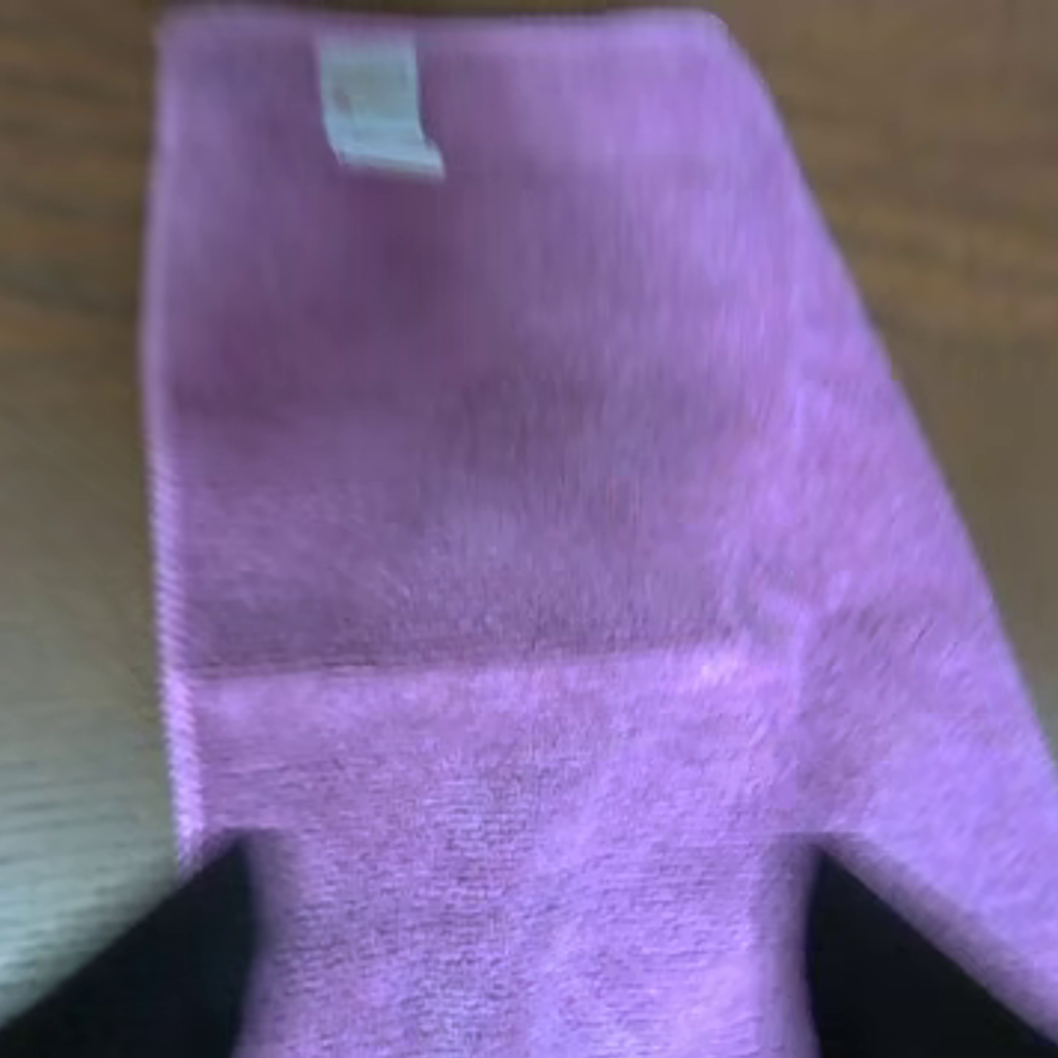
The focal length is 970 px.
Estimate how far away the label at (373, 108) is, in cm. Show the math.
Real size ≈ 2.0 cm
Edges: (326, 112), (420, 105)
Apparent size = sqrt((420 - 326)^2 + (112 - 105)^2) = 94 px
Depth = focal length * real size / apparent size = 970 * 2.0 / 94 = 20.6 cm
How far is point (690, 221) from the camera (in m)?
0.224
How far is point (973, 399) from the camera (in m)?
0.262
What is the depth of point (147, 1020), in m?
0.062
